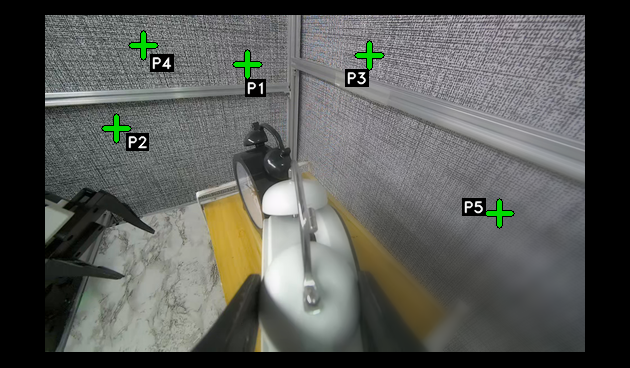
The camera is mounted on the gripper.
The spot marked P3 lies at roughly 46 cm from the camera.
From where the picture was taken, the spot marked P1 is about 68 cm away.
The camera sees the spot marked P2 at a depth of 61 cm.
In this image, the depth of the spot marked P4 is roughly 54 cm.
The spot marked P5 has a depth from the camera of 31 cm.
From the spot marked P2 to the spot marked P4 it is 26 cm.
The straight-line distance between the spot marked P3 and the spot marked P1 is 45 cm.
